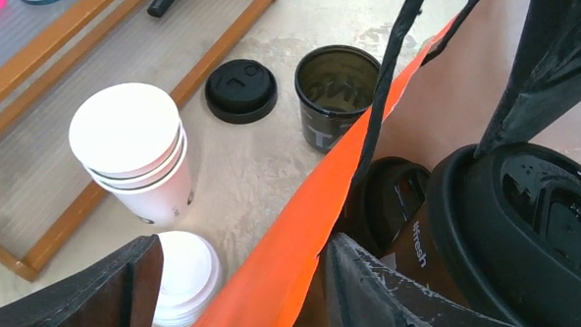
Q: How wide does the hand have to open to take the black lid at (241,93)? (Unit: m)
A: about 0.09 m
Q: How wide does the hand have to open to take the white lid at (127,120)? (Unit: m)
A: about 0.09 m
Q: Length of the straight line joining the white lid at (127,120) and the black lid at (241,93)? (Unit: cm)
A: about 19 cm
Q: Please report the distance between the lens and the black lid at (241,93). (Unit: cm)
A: about 50 cm
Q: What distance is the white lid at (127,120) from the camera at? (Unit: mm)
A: about 342 mm
